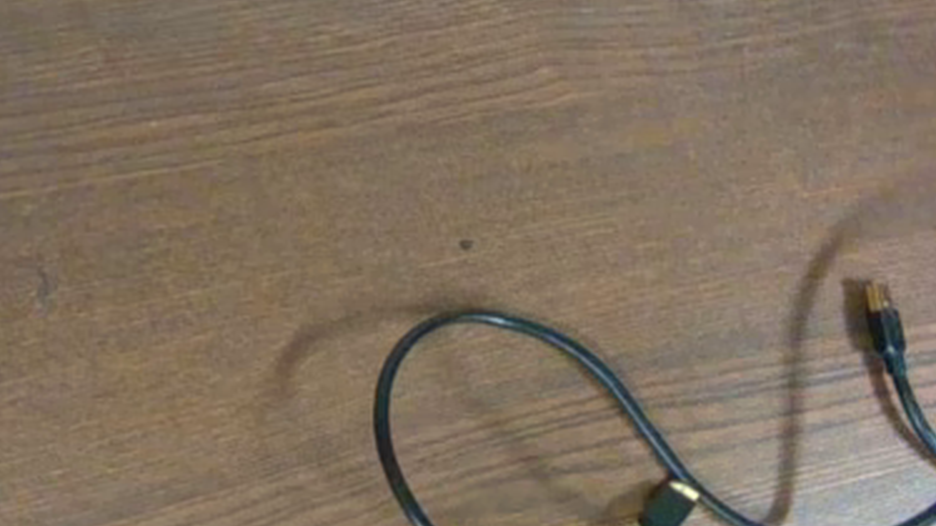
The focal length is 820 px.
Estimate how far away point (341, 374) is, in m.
0.333
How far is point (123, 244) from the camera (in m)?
0.333
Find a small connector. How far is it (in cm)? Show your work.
Pixel: (887, 331)
Opposite edges: (873, 281), (895, 368)
Size in pixels = √((895 - 873)² + (368 - 281)²) = 90 px
Actual size ≈ 4.0 cm
Depth = focal length × actual size / size in pixels = 820 × 4.0 / 90 = 36.4 cm
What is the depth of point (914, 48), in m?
0.385
